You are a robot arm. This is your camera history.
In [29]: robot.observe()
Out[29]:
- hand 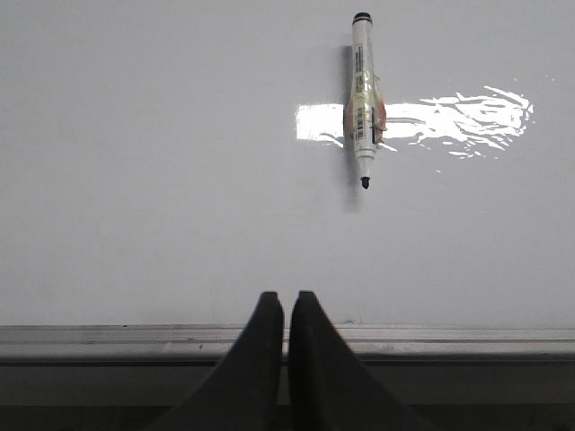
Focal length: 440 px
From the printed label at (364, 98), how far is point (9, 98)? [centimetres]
Approximately 25.6 centimetres.
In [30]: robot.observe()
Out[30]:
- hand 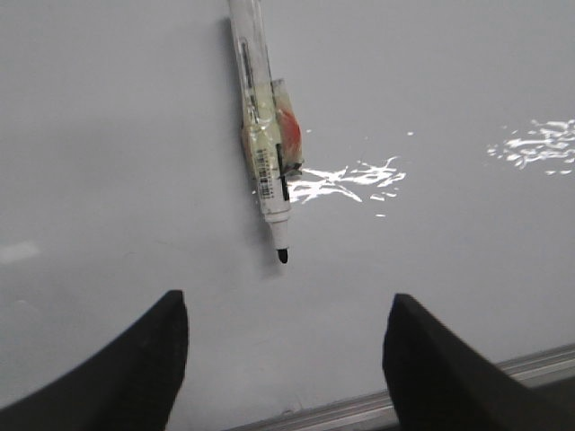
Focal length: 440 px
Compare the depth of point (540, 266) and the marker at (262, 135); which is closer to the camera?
The marker at (262, 135).
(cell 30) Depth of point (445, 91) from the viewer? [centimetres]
Approximately 23.7 centimetres.
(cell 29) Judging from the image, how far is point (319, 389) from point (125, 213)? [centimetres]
Approximately 25.9 centimetres.
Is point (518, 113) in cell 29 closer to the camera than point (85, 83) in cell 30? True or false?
False.
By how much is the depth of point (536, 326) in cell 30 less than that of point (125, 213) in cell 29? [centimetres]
4.7 centimetres.
